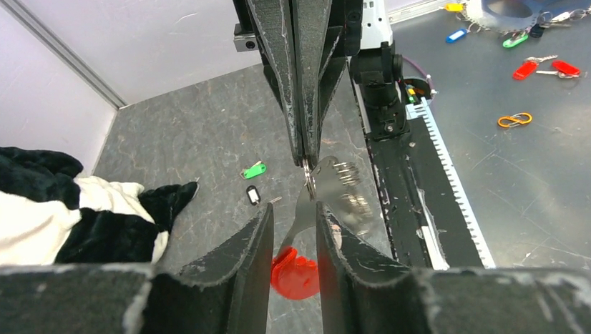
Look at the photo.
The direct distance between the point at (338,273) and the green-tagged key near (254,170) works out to 582 millimeters.
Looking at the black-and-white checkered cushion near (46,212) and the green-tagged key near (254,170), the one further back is the green-tagged key.
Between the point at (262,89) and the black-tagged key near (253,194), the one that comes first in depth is the black-tagged key near (253,194).
